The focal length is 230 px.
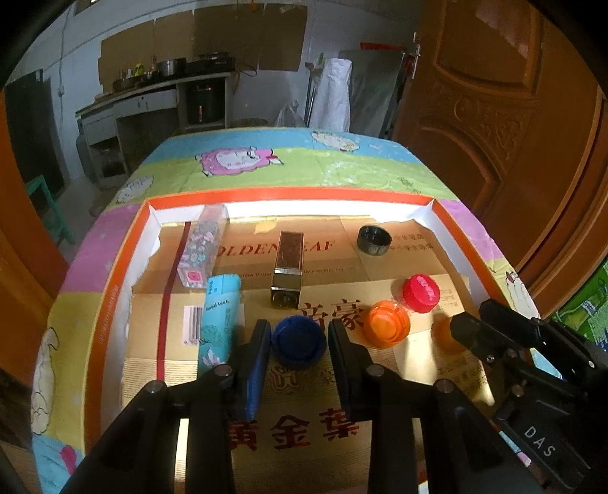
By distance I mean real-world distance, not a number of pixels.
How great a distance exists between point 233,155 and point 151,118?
154.5 cm

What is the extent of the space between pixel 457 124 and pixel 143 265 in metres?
0.858

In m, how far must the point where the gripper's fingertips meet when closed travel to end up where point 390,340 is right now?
0.059

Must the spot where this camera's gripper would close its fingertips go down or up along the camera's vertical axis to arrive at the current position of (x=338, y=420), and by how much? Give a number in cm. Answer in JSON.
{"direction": "down", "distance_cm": 5.3}

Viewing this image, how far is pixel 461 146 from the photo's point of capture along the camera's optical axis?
536mm

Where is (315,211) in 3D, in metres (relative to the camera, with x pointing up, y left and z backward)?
(0.051, -0.014, -0.219)

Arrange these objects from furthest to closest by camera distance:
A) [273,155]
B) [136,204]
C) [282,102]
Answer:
1. [282,102]
2. [273,155]
3. [136,204]

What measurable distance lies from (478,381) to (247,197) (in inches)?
9.84

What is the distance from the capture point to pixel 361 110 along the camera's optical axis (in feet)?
4.120

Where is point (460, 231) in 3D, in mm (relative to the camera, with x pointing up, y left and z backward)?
(34, -160, -194)

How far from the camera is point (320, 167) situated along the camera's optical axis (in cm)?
30.9

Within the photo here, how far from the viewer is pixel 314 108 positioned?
1.200 meters

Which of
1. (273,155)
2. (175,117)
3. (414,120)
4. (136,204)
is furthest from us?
(175,117)

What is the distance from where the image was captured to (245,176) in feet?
0.905

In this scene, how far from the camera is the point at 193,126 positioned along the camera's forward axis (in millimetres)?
1273

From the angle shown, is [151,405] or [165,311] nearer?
[151,405]

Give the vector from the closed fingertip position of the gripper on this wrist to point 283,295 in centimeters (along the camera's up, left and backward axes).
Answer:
(1.6, 1.1, -0.9)

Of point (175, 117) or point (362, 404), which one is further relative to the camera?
point (175, 117)

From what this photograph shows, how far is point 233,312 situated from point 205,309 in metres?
0.018

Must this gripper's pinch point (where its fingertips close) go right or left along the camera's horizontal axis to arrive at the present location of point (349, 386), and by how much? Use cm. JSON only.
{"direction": "right", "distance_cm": 1.7}

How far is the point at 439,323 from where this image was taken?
0.154 metres

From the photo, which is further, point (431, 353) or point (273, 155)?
point (273, 155)

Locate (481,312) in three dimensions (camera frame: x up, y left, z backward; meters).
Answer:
(-0.036, -0.138, -0.137)

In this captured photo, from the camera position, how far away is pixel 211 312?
0.130 meters

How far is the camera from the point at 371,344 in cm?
14.1

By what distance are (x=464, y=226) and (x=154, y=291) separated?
14.33 inches

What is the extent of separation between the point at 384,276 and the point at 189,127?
1.675 m
